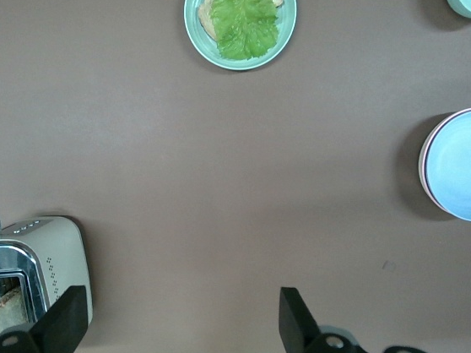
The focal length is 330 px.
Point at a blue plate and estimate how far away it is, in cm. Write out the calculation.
Location: (454, 167)
Edges: (447, 117), (447, 211)
Apparent size = 211 − 117 = 94 px
Actual size ≈ 16.7 cm
Depth = focal length × actual size ÷ apparent size = 330 × 16.7 ÷ 94 = 58.6 cm
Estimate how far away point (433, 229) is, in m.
0.637
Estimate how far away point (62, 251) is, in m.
0.569
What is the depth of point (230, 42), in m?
0.580
